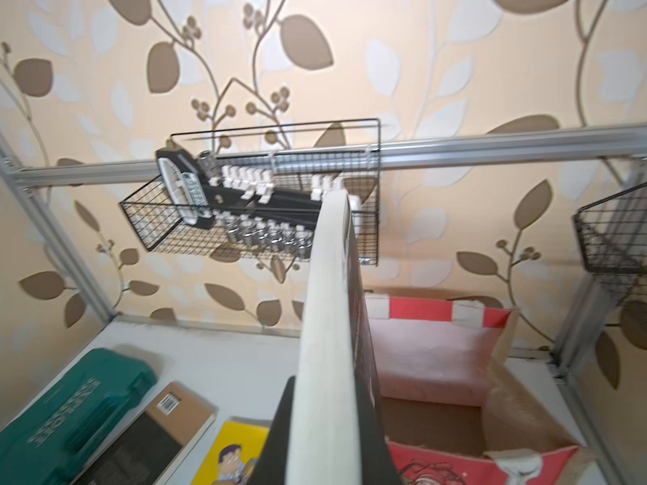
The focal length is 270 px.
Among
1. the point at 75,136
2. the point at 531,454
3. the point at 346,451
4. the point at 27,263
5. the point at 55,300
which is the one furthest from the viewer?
the point at 55,300

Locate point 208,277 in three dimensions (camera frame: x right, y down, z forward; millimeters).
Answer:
(-302, 85, 704)

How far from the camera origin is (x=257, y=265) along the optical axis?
646 mm

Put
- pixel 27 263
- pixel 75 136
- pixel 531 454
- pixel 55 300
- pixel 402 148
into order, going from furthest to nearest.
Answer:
1. pixel 55 300
2. pixel 27 263
3. pixel 75 136
4. pixel 402 148
5. pixel 531 454

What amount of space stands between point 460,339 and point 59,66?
0.84 metres

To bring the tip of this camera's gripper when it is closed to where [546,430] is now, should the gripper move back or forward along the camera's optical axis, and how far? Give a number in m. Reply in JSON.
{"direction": "forward", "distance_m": 0.219}

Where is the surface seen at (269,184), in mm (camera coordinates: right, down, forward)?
(-71, -71, 356)

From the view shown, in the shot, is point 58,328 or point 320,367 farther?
point 58,328

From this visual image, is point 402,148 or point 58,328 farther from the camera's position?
point 58,328

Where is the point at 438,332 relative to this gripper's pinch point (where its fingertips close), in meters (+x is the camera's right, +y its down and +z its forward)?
(0.182, 0.082, 0.337)

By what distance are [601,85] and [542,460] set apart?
1.380ft

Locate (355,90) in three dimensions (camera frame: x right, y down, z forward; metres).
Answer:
(0.049, -0.220, 0.417)

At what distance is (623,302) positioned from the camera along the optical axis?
459mm

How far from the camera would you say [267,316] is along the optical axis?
72.8 cm

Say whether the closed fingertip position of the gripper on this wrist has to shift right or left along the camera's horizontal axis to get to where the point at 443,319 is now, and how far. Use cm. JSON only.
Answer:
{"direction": "right", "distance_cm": 18.4}

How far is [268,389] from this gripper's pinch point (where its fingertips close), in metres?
0.56

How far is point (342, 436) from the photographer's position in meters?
0.07

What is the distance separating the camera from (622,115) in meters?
0.36

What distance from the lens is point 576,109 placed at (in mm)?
372

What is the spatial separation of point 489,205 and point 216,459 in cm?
61.6

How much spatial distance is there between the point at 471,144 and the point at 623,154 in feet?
0.65

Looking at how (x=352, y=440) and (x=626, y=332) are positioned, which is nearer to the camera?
(x=352, y=440)

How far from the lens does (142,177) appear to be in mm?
562

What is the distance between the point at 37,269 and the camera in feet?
2.20

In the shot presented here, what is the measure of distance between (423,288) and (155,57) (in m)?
0.64

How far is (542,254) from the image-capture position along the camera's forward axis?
0.49m

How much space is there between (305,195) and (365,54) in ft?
0.72
